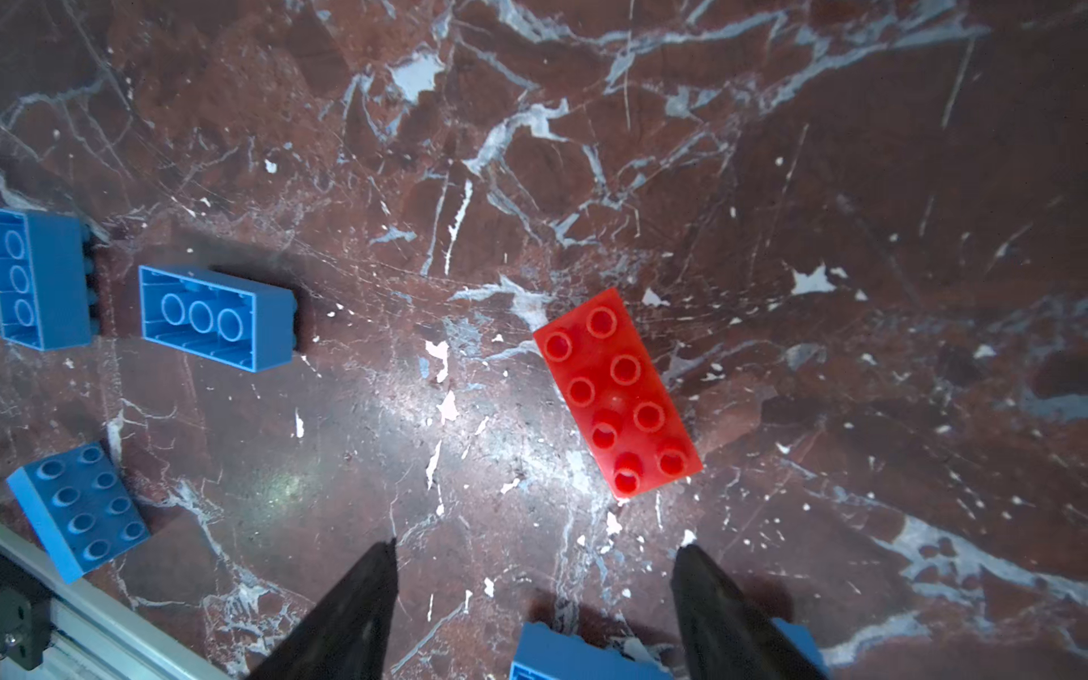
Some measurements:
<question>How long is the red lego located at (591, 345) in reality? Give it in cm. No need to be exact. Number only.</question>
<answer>6</answer>
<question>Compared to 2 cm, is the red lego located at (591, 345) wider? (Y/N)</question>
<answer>Y.</answer>
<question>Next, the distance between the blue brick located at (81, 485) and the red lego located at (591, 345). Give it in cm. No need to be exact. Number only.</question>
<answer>30</answer>
